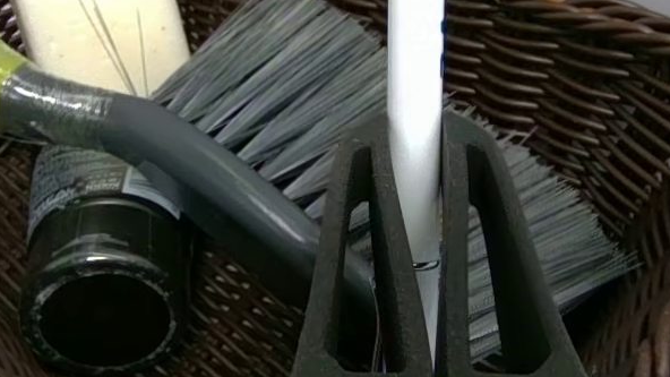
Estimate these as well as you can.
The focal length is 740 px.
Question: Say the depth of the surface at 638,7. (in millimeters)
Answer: It's roughly 230 millimeters from the lens.

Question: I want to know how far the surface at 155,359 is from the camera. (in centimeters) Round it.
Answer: The depth is 26 centimeters.

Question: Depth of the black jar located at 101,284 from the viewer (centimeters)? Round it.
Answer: About 24 centimeters from the camera.

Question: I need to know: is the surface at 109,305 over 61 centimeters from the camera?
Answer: Nope.

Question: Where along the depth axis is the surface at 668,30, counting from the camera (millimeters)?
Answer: The depth is 224 millimeters.

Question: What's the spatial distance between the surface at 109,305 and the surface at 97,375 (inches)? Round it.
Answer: Best guess: 1 inch.

